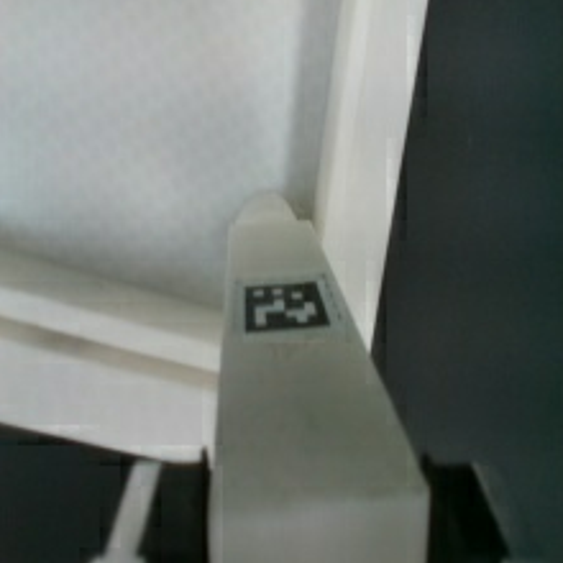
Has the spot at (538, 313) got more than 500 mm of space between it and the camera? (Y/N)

N

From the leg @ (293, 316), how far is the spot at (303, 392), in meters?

About 0.024 m

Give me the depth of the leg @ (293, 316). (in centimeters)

About 10.0 cm

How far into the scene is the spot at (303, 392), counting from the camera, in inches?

About 3.0 in

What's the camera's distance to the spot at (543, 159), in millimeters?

About 195 mm

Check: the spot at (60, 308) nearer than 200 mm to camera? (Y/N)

Y

